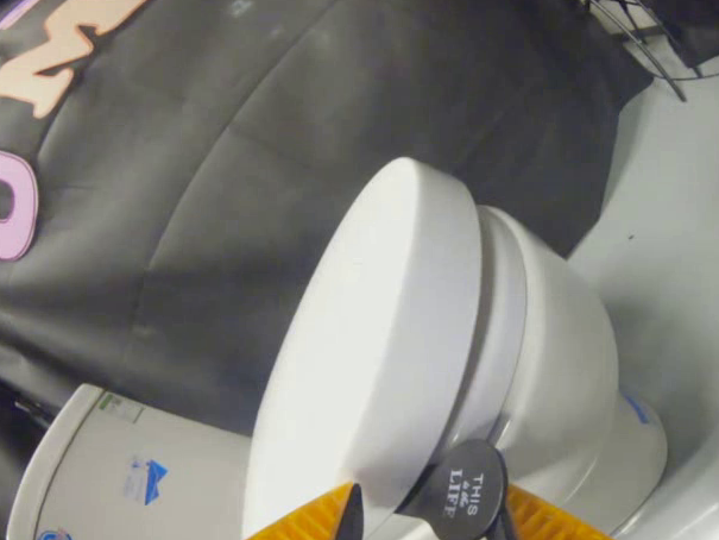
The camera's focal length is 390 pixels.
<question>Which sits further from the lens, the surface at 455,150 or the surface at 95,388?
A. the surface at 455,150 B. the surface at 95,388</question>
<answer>A</answer>
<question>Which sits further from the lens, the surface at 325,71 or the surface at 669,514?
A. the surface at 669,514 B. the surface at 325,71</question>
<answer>B</answer>
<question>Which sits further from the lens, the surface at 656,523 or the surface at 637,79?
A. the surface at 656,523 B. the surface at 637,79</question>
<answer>B</answer>
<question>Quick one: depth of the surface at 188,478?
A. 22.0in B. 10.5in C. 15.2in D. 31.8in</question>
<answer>C</answer>
